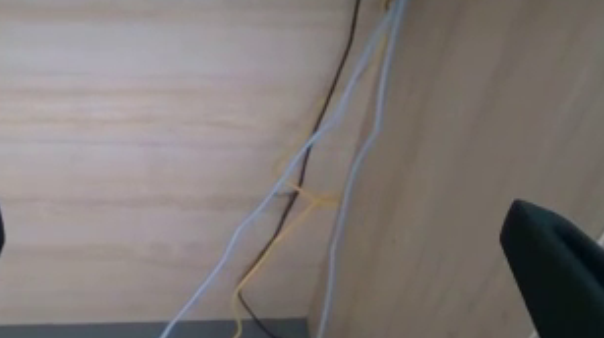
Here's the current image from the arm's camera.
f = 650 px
Prompt: How far is pixel (75,148) from where the picture was taken? Use m. Answer in JSON.
Response: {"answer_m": 0.905}

Prompt: Tell me how far into the scene pixel (36,201) sits, measured from the camera. Use m. Answer in JSON.
Response: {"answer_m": 0.950}

Prompt: Between pixel (368,234) and pixel (95,325), which is nearer the lens? Answer in JSON.
Response: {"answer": "pixel (368,234)"}

